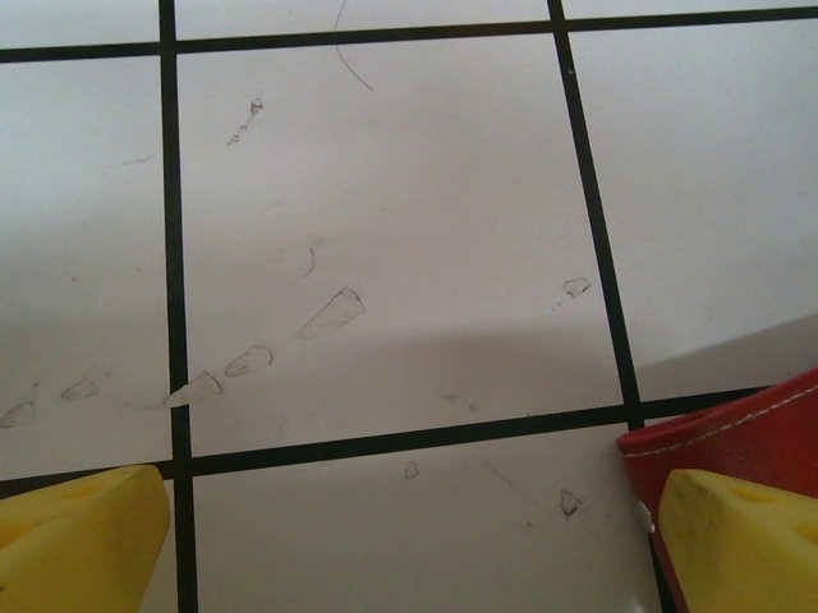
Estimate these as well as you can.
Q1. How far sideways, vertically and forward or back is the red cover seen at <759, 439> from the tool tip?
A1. Right: 2.6 inches / up: 0.3 inches / forward: 0.3 inches

